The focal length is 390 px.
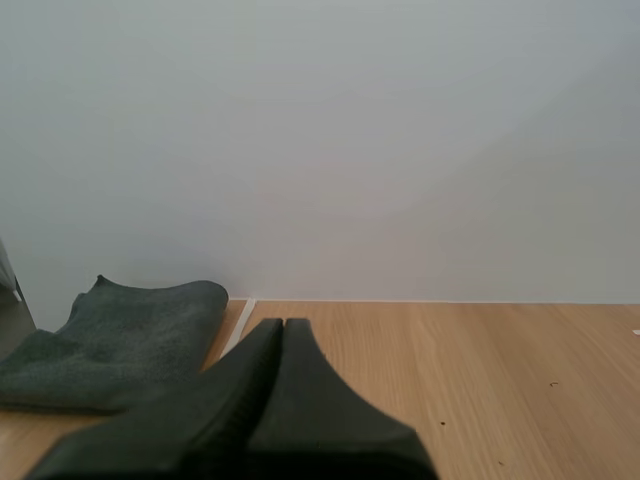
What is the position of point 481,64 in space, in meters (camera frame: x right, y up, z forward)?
(0.159, 0.178, 0.396)

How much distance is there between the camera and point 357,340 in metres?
0.426

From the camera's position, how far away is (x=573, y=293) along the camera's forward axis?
0.477 m

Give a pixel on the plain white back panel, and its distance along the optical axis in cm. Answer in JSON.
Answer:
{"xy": [350, 150], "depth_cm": 43.9}

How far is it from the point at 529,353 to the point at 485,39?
1.056 feet

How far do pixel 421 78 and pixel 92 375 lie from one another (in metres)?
0.421

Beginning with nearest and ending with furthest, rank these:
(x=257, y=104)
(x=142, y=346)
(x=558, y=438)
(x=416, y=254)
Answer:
(x=558, y=438)
(x=142, y=346)
(x=257, y=104)
(x=416, y=254)

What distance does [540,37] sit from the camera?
384 mm

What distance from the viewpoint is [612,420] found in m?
0.312

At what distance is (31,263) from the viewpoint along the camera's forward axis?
528mm

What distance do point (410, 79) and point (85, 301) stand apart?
0.442 meters

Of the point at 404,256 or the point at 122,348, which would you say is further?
the point at 404,256

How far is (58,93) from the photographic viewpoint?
438 millimetres

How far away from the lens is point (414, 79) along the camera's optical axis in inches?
16.02

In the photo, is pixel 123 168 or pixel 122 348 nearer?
pixel 122 348

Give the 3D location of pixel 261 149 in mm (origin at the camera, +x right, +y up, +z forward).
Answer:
(-75, 101, 446)

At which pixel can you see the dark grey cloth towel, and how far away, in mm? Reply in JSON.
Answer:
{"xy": [121, 339], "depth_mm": 400}

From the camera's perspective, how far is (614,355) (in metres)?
0.386

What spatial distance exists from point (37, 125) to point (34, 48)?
8.4 centimetres
